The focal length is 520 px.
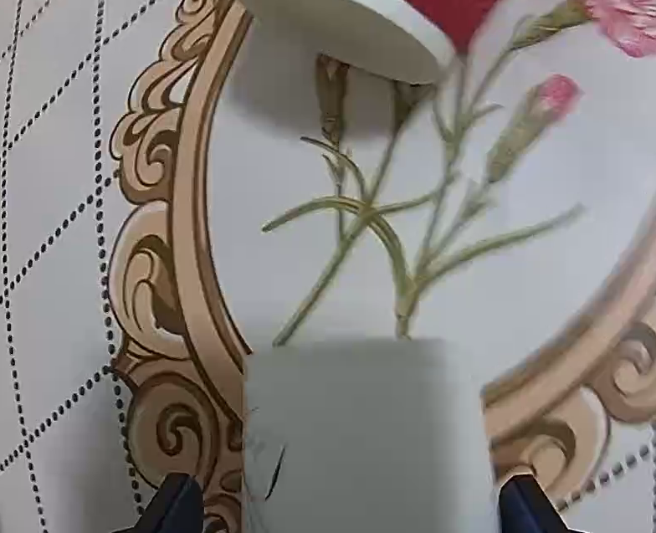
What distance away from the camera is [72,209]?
7.21 inches

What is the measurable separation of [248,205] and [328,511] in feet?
0.33

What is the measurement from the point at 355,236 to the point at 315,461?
0.244 feet

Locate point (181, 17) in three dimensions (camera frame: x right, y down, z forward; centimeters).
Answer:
(-5.7, -9.9, 18.0)

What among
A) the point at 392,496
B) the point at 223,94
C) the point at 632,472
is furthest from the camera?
the point at 223,94

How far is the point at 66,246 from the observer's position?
18.2 centimetres

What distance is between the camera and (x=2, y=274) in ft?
0.63

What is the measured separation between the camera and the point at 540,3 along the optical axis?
0.480ft

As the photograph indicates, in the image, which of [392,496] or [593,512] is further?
[593,512]

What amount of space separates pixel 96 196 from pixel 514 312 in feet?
0.49

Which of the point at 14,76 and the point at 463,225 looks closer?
the point at 463,225

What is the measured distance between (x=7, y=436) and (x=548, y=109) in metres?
0.24

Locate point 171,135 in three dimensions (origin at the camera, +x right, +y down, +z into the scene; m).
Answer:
(-0.055, -0.048, 0.174)

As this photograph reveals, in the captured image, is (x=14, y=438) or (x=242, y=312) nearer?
(x=242, y=312)

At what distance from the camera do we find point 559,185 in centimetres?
14.0

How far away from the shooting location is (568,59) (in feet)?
0.47

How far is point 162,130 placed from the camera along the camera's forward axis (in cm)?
17.6

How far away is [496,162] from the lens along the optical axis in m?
0.14

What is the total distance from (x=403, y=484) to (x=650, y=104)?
0.14 m

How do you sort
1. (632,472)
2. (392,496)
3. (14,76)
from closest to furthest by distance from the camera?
1. (392,496)
2. (632,472)
3. (14,76)

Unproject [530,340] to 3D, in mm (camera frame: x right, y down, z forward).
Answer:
(57, 20, 137)

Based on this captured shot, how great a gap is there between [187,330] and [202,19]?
0.12 m

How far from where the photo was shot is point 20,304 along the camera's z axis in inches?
7.36
